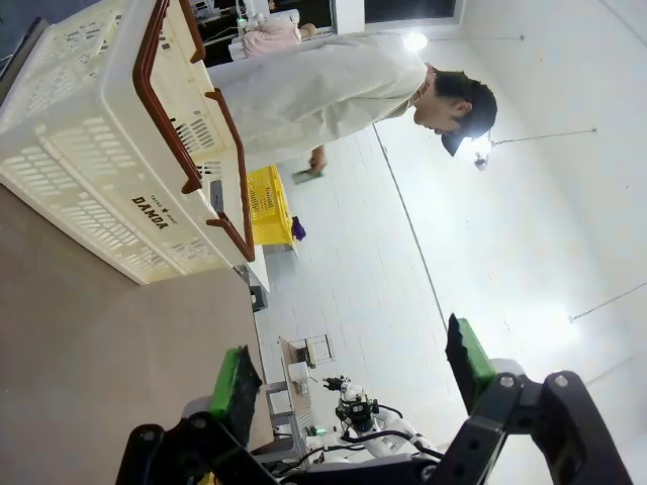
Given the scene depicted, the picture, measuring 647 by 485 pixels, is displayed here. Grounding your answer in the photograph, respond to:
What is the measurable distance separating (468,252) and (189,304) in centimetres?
445.8

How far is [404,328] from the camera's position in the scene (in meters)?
4.54

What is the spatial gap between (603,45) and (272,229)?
4.33 metres

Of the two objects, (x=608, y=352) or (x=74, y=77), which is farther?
(x=608, y=352)

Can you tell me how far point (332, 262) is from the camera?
4.92 m

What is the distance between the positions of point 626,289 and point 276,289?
4907 millimetres

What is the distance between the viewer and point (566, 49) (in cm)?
347.6

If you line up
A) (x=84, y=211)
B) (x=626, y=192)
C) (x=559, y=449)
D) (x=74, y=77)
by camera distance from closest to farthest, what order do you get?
(x=559, y=449), (x=74, y=77), (x=84, y=211), (x=626, y=192)

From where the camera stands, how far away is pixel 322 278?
4.88 m

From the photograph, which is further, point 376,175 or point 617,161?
point 376,175

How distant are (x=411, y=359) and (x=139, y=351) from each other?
434.0 centimetres

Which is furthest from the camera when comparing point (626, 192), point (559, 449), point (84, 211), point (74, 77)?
point (626, 192)

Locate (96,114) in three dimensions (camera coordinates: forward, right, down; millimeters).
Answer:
(248, -188, -111)

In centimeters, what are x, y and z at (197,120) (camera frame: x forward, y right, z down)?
(58.6, -22.0, -22.3)

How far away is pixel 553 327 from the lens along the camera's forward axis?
13.496 ft

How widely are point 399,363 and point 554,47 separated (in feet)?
15.46

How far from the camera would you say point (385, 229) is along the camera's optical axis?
4922 millimetres

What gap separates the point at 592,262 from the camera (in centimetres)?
420.3

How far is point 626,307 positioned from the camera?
12.418 feet

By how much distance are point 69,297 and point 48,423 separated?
158mm

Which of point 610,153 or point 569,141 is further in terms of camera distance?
point 569,141

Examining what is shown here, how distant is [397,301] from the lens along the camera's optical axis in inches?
182.95

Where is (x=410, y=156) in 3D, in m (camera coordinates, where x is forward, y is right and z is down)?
(5.159, 1.272, -1.356)
